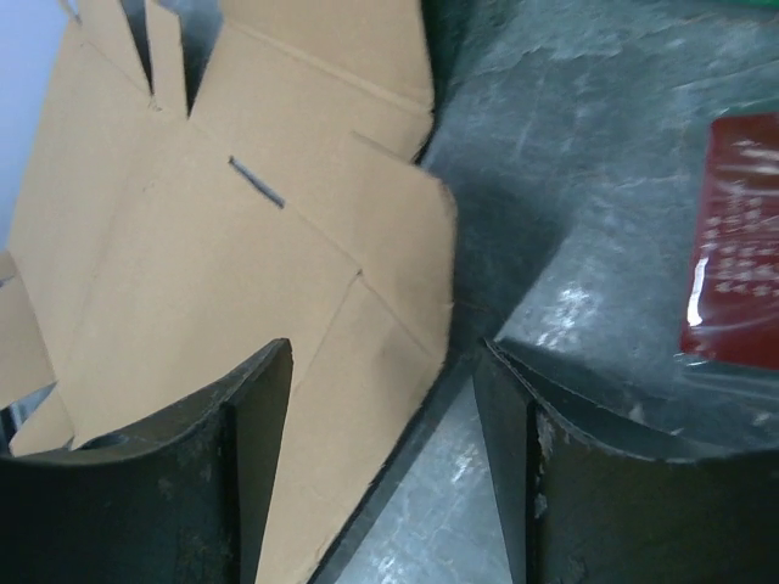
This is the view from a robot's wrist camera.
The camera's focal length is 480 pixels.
- Viewed in portrait after an anticlockwise quarter-turn, does the small red packet located at (732, 323) lie toward the bottom or top? Answer in JSON.
- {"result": "top"}
- Would you need to subtract from the small red packet located at (732, 323)'s x-coordinate to reach the centre's x? Answer in JSON.
- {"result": "yes"}
- Should a person facing the camera turn right to look at the paper box located at (183, 236)? Answer in JSON.
- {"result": "yes"}
